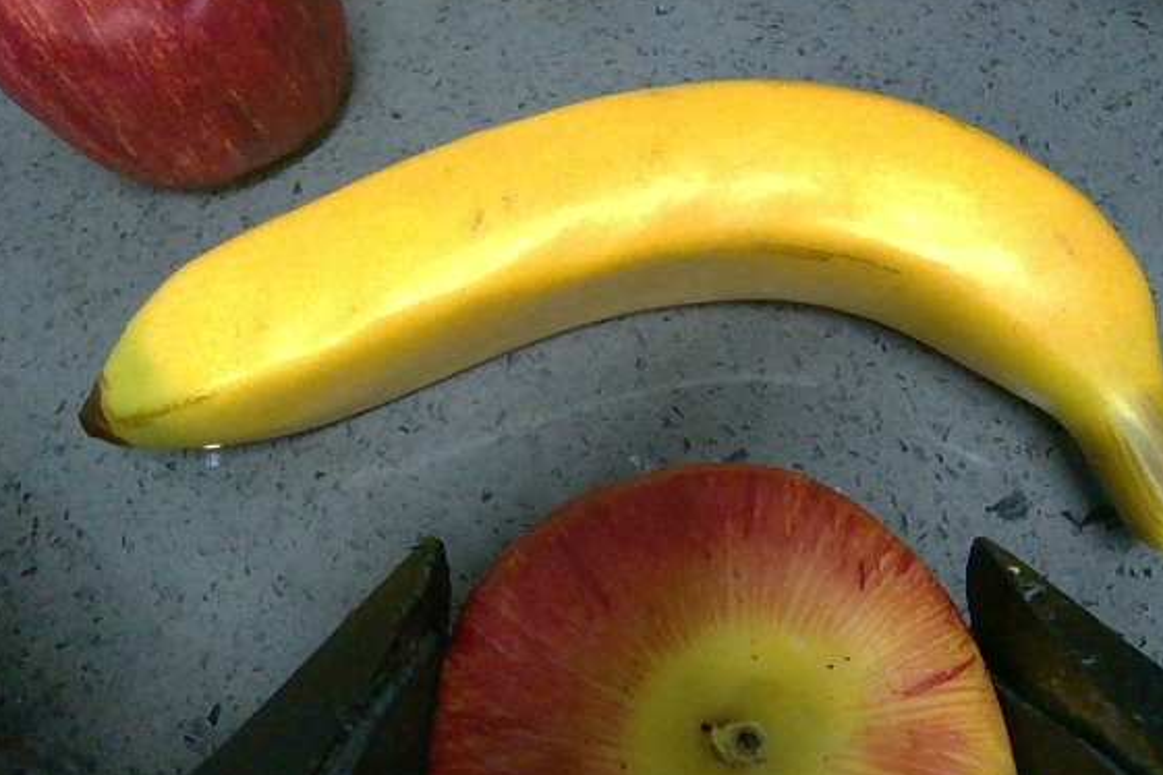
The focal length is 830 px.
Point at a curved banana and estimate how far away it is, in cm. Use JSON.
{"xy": [873, 206], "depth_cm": 13.7}
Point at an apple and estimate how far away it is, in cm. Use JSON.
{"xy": [707, 670], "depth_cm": 8.0}
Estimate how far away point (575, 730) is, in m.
0.078
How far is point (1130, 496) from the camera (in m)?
0.135
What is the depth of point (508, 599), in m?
0.084
